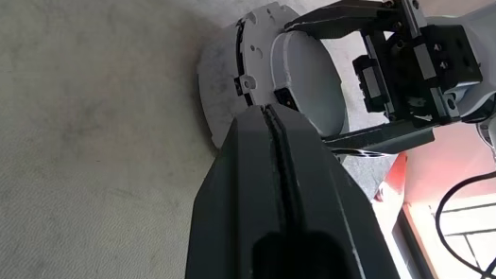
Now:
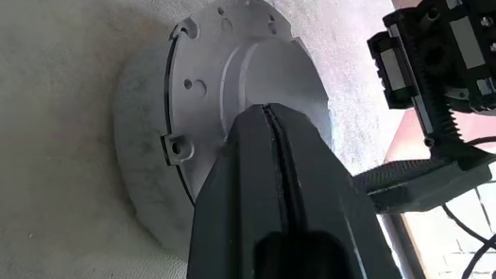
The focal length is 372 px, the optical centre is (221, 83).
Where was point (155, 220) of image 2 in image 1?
hidden
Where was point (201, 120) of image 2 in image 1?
[260, 80]
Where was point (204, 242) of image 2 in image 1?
on the gripper
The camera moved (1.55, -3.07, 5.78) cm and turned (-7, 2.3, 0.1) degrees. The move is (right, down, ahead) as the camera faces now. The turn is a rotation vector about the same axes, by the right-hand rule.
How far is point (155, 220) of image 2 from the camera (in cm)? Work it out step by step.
In image 1: hidden, so can't triangulate
Estimated depth ≈ 10.9 cm
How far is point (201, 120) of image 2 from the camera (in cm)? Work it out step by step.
In image 1: (260, 80)
Lens distortion: small
Without the rotation = (260, 80) rotated by (7, -2.3, -0.1) degrees = (245, 34)
Disparity in y = 34 − 120 = -86 px
Pixels from centre = 34 − 83 = -49 px
Depth = (focal length × move down − pixels from centre × move ahead) / disparity = (372 × (-3.07) − (-49) × 5.78) / (-86) = (-1142.04 − (-283.22)) / (-86) = -858.82 / (-86) = 10.0 cm
